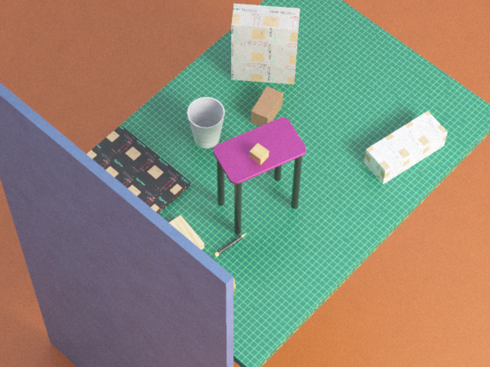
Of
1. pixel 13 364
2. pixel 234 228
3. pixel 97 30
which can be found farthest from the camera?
pixel 97 30

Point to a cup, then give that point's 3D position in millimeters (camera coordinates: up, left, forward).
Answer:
(206, 121), at (151, 94, 3165)

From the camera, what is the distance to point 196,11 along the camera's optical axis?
4.319 metres

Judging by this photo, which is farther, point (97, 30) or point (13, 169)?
point (97, 30)

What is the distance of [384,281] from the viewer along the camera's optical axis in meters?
3.827

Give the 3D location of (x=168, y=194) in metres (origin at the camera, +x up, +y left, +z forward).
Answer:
(-0.026, 0.181, 3.067)

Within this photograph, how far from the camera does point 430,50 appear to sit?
4247 mm

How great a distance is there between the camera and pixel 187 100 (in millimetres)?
3227

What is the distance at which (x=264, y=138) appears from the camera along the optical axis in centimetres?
288.1

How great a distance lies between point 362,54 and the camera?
129.97 inches

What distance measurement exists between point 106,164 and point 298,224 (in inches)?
18.97

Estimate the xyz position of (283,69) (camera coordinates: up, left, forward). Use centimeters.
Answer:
(27.9, -9.5, 320.3)

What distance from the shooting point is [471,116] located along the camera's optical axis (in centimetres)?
321.0

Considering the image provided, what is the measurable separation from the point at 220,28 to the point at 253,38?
3.931 ft

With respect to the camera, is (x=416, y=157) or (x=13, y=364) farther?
(x=13, y=364)

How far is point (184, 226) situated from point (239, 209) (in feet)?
0.520

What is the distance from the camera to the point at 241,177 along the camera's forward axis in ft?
9.283

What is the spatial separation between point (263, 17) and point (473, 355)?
124.4 cm
